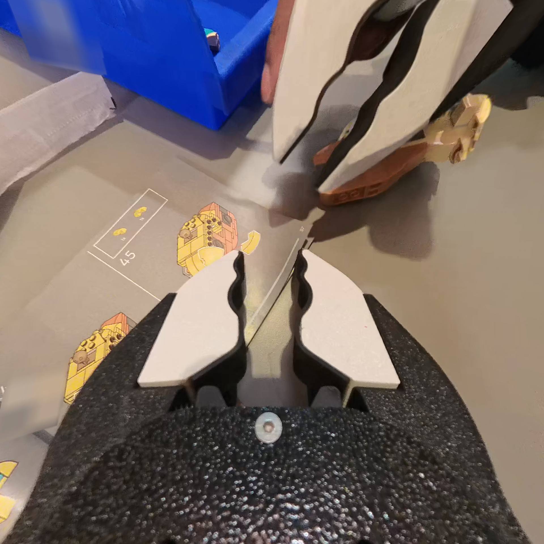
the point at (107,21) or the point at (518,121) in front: the point at (107,21)
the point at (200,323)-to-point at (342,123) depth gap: 0.122m
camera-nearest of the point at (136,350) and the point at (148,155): the point at (136,350)
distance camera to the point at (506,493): 0.126m
